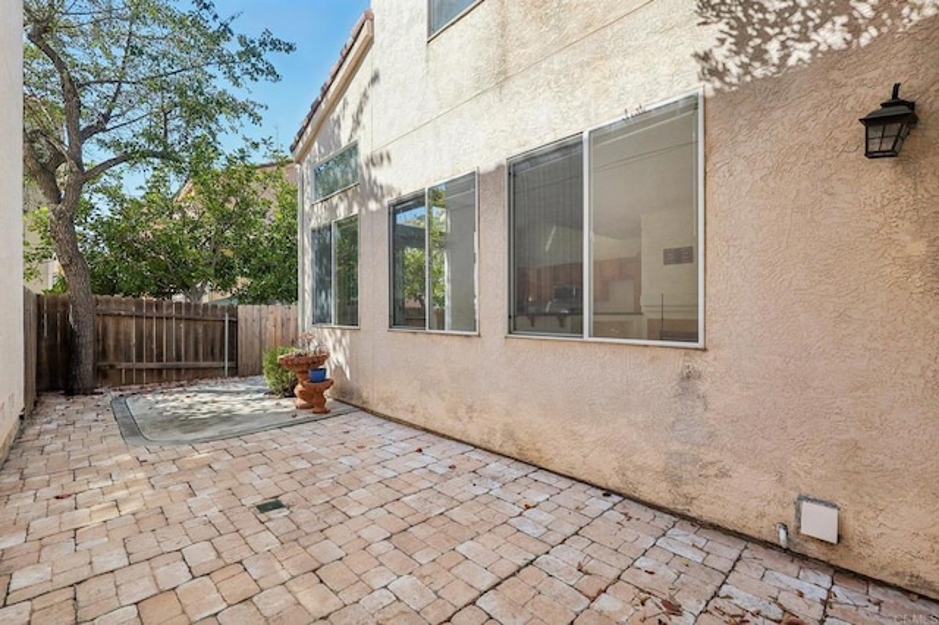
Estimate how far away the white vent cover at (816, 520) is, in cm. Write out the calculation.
Opposite edges: (798, 498), (837, 543)
Real size: about 35.5 cm
Size in pixels = sqrt((837 - 798)^2 + (543 - 498)^2) = 60 px
Focal length: about 430 px
Depth = focal length * real size / size in pixels = 430 * 35.5 / 60 = 254.4 cm
